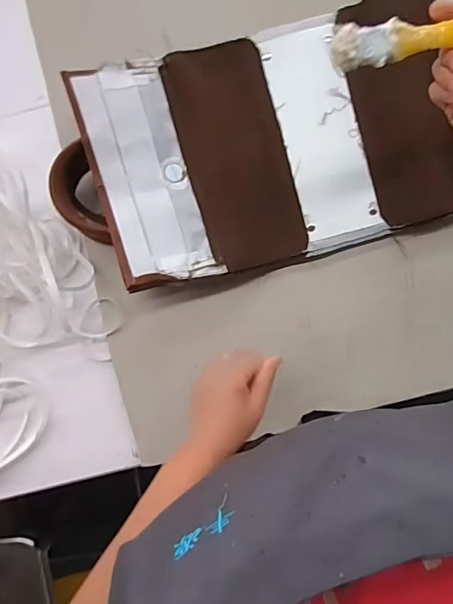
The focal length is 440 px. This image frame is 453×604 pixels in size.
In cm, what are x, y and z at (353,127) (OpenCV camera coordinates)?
(14.6, -20.0, 48.7)

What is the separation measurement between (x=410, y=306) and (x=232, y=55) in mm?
354

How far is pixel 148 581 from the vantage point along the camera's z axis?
0.240m

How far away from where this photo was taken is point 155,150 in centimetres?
49.3

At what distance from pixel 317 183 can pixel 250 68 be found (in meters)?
0.149

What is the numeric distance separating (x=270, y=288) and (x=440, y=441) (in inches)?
11.91

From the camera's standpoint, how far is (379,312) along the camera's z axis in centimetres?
51.7

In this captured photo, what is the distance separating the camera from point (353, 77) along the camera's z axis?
1.557 ft

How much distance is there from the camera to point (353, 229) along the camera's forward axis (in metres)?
0.499

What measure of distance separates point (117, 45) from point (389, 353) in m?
0.486

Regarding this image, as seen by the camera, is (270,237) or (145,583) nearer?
(145,583)

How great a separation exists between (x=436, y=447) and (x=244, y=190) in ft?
1.107

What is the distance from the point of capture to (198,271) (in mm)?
487

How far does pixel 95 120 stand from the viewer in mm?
477

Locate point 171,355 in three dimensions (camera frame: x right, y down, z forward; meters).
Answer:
(-0.064, 0.064, 0.549)

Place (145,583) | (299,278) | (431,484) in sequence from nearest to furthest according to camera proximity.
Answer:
(431,484) → (145,583) → (299,278)

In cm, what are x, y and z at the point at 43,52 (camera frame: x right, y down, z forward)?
(-21.5, -29.8, 55.1)

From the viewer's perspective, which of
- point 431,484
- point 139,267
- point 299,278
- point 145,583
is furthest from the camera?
point 299,278

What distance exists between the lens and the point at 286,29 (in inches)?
19.26

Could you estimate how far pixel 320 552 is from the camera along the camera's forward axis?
20.0 centimetres

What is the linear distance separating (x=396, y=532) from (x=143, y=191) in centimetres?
40.7

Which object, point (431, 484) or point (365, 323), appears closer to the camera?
point (431, 484)

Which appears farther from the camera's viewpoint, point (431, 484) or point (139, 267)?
point (139, 267)
